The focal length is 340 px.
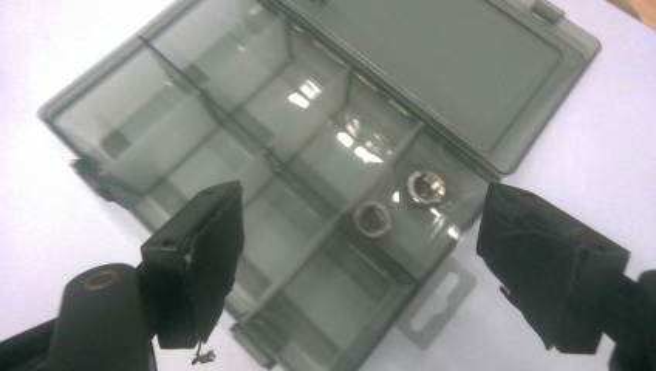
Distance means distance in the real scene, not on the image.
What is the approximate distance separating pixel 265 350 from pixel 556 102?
0.223 metres

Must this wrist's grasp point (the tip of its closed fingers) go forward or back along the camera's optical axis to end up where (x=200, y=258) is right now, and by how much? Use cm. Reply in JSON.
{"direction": "back", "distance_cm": 4.3}

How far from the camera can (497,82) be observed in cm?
21.7

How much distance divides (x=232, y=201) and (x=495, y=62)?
0.208 m

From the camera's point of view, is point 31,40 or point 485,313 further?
point 31,40

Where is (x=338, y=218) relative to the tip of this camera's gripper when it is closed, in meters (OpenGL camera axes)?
(-0.004, -0.010, -0.053)

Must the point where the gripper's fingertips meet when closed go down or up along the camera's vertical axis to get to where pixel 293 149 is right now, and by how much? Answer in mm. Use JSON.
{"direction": "up", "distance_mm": 27}

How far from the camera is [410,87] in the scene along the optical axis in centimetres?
21.6

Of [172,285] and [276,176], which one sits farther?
[276,176]

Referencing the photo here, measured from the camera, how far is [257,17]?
230mm

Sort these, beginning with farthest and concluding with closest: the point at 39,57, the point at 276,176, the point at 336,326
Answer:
the point at 39,57, the point at 276,176, the point at 336,326

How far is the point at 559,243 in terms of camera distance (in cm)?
6.6

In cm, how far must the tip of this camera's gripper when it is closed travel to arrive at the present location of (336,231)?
8.3

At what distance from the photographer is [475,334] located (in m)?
0.182

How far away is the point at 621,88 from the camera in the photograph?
21.8cm

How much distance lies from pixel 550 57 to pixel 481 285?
156 mm

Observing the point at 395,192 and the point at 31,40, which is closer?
the point at 395,192

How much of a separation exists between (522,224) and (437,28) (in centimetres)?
19.1

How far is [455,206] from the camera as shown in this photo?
196 millimetres

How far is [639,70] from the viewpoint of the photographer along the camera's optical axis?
222 mm

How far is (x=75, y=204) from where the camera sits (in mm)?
197

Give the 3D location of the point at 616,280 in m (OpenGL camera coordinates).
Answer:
(0.054, -0.018, -0.062)

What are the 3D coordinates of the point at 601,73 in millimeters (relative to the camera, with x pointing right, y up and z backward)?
(181, 74, -221)

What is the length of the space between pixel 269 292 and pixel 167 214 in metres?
0.078

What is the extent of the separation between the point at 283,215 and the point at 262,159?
4.2cm

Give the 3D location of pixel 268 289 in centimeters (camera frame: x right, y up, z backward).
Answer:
(-3.3, -5.8, -18.5)

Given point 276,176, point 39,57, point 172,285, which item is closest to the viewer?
point 172,285
